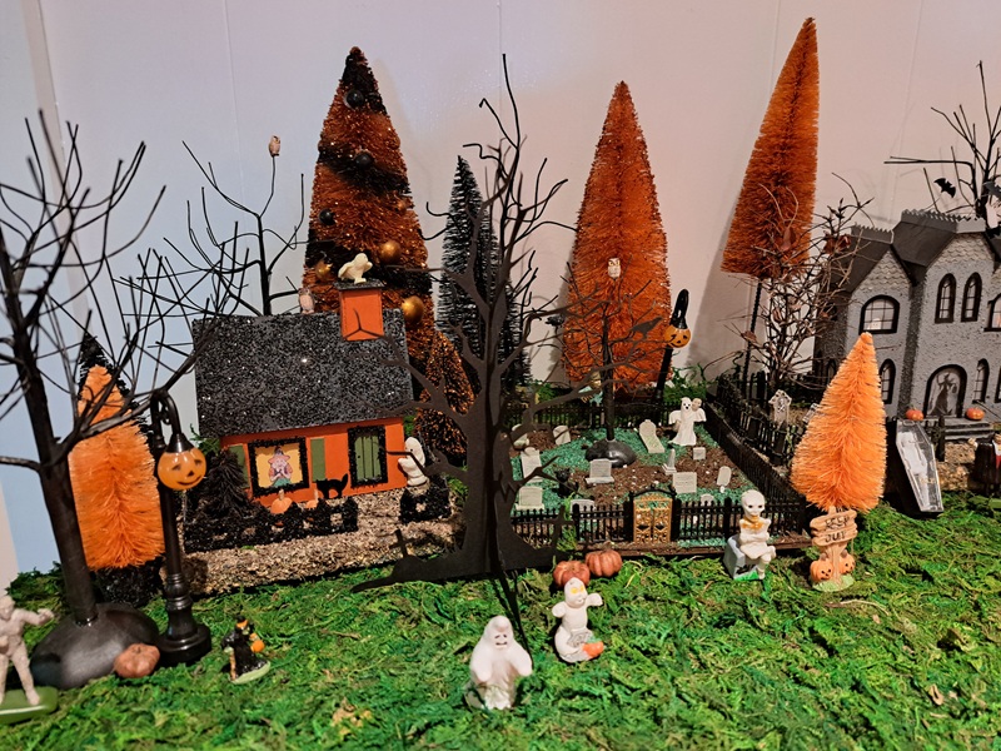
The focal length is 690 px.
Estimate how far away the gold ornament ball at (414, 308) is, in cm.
64.5
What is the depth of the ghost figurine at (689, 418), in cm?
67.6
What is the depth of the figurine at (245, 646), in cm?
38.5
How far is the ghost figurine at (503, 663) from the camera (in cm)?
36.9
